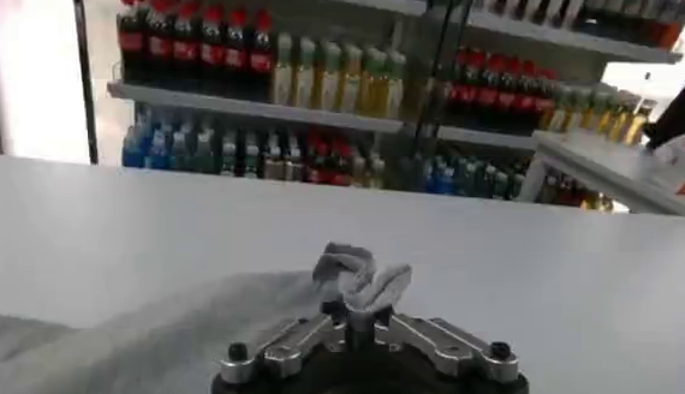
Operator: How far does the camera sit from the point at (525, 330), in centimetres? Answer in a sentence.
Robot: Measured from the camera, the point at (525, 330) is 33.3 centimetres away.
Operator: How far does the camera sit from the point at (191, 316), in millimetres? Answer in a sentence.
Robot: Looking through the camera, the point at (191, 316) is about 244 millimetres away.
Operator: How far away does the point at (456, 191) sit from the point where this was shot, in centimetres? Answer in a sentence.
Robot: The point at (456, 191) has a depth from the camera of 148.3 centimetres.
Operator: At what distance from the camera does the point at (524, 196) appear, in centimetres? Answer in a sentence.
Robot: Along the camera's viewing axis, the point at (524, 196) is 133.0 centimetres out.
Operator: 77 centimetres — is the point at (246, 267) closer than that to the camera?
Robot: Yes.
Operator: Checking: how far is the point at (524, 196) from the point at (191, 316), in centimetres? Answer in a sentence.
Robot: The distance from the point at (524, 196) to the point at (191, 316) is 129.4 centimetres.
